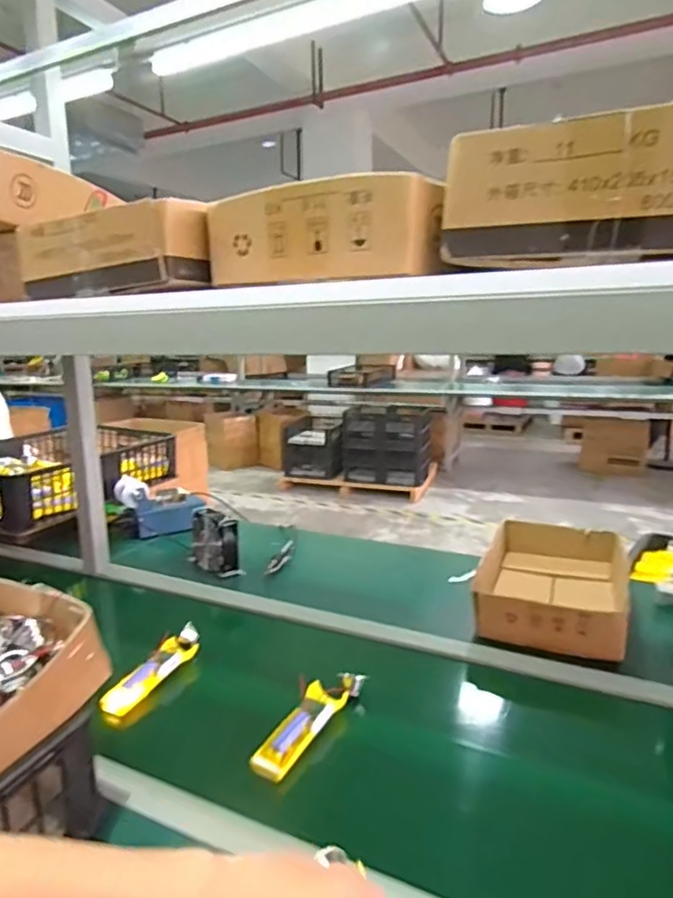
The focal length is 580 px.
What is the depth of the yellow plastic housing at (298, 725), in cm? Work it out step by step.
Edges: (337, 689), (262, 778)
True size ≈ 14.9 cm
Size in pixels = √((337 - 262)² + (778 - 689)²) = 116 px
Depth = focal length · true size / size in pixels = 580 · 14.9 / 116 = 74.5 cm
